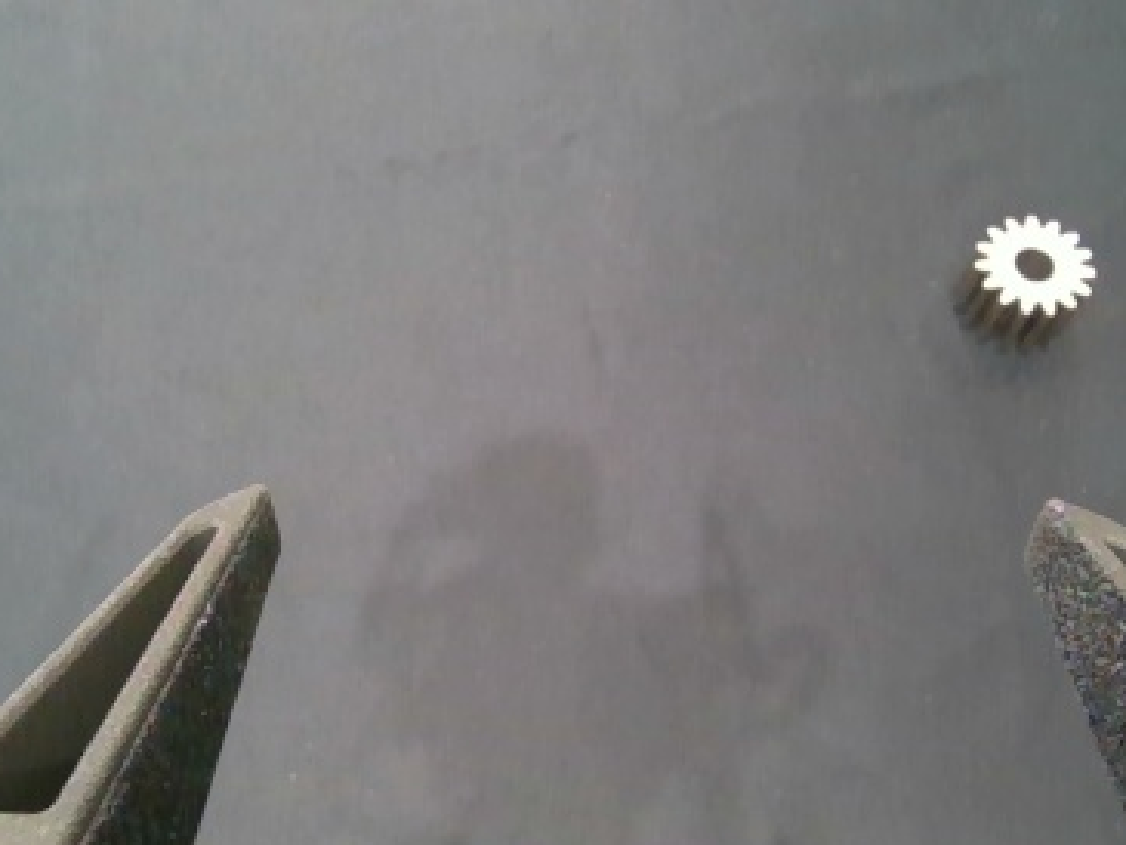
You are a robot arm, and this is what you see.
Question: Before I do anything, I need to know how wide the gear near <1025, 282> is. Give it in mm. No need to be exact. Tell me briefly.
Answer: My estimate is 39 mm.

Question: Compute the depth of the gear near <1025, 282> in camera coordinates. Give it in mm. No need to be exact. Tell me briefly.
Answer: Looks like 359 mm.

